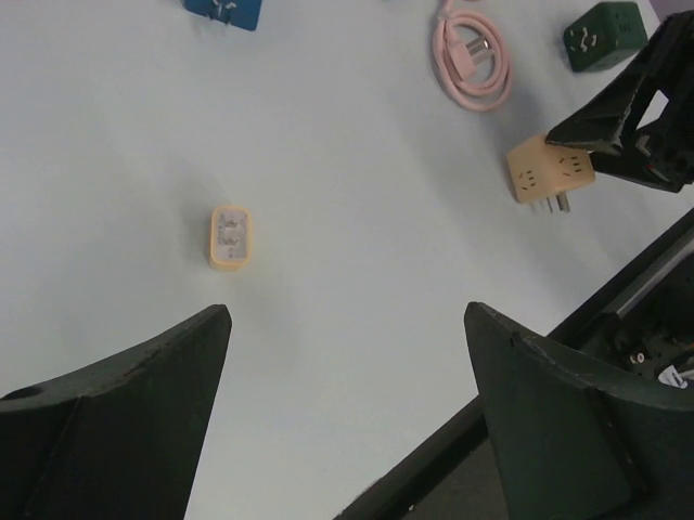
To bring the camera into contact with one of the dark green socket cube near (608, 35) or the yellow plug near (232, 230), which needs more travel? the dark green socket cube
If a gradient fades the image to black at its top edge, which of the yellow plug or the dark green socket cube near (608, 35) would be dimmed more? the dark green socket cube
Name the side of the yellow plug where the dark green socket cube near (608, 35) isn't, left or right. left
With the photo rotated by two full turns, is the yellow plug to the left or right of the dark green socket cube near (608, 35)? left
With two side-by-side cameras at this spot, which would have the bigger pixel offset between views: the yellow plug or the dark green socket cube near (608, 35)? the yellow plug
